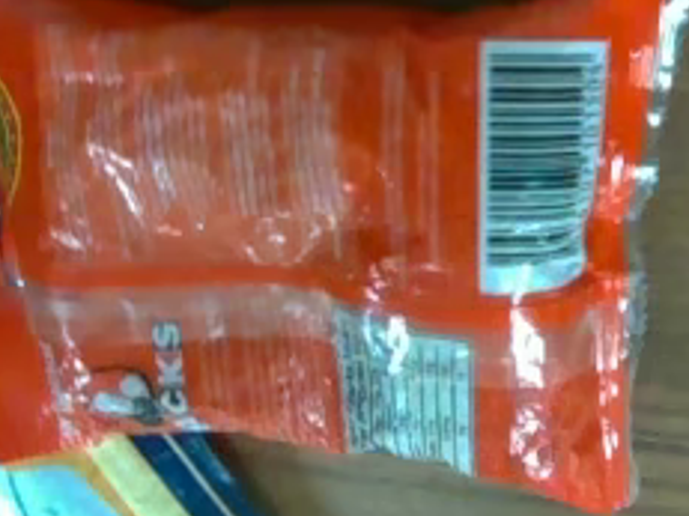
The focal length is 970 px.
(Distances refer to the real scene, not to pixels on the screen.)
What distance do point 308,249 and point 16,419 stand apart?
9.0cm

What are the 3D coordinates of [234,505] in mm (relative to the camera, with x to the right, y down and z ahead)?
(-26, 62, 255)

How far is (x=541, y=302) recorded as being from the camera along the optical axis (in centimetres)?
17.2

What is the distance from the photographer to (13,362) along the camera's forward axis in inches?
8.78

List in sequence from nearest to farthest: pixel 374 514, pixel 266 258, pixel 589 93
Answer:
pixel 589 93 → pixel 266 258 → pixel 374 514

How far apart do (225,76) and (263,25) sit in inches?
0.48

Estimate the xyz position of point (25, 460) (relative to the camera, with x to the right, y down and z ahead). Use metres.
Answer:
(-0.072, 0.046, 0.239)

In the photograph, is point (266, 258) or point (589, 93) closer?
point (589, 93)

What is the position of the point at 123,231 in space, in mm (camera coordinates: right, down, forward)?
(-41, -5, 193)

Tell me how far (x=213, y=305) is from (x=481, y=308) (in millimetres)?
53

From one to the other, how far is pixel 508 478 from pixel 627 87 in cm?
8.0

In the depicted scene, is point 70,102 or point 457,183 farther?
point 70,102

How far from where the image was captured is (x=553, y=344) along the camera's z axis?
0.578ft

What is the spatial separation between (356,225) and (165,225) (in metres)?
0.038

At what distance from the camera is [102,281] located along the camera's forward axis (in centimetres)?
20.0

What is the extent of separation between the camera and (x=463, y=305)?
0.173 metres

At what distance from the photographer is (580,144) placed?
16.0 centimetres

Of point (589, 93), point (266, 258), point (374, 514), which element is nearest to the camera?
point (589, 93)

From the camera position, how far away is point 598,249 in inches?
6.81

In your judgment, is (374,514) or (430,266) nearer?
(430,266)

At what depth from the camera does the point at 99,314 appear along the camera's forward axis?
0.204 m

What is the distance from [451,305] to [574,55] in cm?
4.9

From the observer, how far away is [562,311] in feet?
0.569
